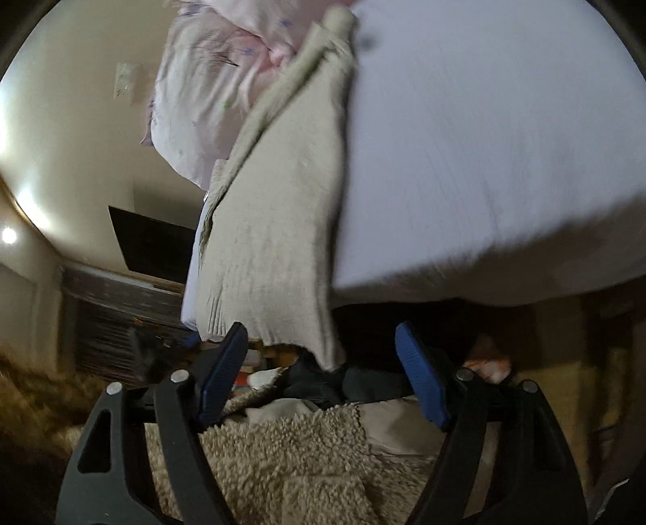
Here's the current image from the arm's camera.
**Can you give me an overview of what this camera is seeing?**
The view shows a bedroom at a tilted angle, with a bed covered in a pale sheet, a floral pillow and a beige blanket hanging over the side. Below the bed are a fluffy tan textile and some clutter in shadow, and a dark screen is on the wall in the background. The two dark gripper fingers with blue pads reach in from the bottom of the frame.

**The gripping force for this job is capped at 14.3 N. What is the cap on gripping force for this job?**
14.3 N

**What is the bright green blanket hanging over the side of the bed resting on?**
The blanket hanging over the side of the bed is beige or cream, not bright green, and it rests on a pale sheet.

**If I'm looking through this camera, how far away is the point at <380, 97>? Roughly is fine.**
~14 centimeters.

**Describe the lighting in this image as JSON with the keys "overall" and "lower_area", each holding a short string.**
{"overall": "dim indoor light", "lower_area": "dark and shadowy"}

